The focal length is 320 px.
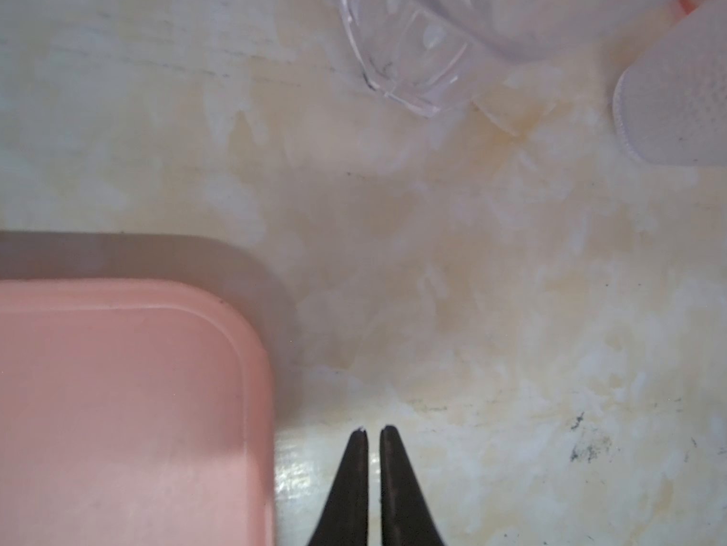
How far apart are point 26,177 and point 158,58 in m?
0.052

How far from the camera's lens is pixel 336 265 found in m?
0.121

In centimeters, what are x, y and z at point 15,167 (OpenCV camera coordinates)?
(-10.2, -2.9, 9.7)

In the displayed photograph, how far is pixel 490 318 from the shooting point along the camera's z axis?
0.140 m

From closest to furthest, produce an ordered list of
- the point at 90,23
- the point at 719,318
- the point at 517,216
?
the point at 90,23 → the point at 517,216 → the point at 719,318

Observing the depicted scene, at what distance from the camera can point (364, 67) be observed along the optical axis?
120mm

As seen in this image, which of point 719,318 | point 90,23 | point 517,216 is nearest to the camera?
point 90,23

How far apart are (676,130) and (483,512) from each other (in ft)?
0.573

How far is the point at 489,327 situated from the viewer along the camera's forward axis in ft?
0.462

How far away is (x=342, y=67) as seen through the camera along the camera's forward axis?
0.387 feet

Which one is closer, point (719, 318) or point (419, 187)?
point (419, 187)

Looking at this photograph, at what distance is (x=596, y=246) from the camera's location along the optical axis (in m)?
0.153

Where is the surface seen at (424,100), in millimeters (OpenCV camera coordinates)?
(25, -65, 127)

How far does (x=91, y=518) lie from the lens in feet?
0.346

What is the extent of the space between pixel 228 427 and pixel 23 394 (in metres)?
0.058

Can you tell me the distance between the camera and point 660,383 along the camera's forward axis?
0.557 feet

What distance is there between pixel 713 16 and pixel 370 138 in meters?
0.132

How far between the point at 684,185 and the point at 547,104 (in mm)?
98

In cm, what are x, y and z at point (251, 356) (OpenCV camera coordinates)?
(-3.8, 2.7, 11.3)

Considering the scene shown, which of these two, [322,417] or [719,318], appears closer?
[322,417]

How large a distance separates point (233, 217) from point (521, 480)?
0.542 feet

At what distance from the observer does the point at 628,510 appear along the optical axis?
0.169 metres

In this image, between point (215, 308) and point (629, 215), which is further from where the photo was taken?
point (629, 215)
